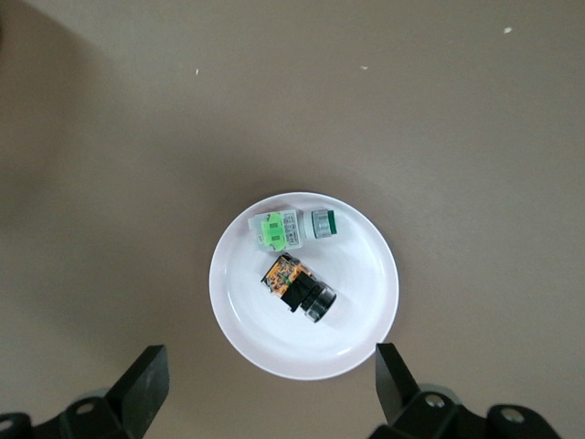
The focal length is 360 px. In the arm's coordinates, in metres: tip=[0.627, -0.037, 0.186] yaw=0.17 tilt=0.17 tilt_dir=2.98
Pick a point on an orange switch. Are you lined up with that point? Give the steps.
Orange switch: at (297, 290)
Where the gripper would land: (312, 271)
Error right in the image ≈ -0.012 m
Error up in the image ≈ -0.015 m
Image right, in the arm's axes = (cos(yaw), sin(yaw)) = (cos(0.17), sin(0.17)) = (0.986, 0.169)
Image up, in the arm's axes = (-sin(yaw), cos(yaw)) = (-0.169, 0.986)
Move = error right * image right + error up * image up = -0.012 * (0.986, 0.169) + (-0.015) * (-0.169, 0.986) = (-0.009, -0.017) m
Goal = tip + move = (0.627, -0.037) + (-0.009, -0.017) = (0.618, -0.054) m
Distance to move = sqrt((-0.009)^2 + (-0.017)^2) = 0.019 m
Lined up (within 0.02 m)? 0.019 < 0.02, so yes
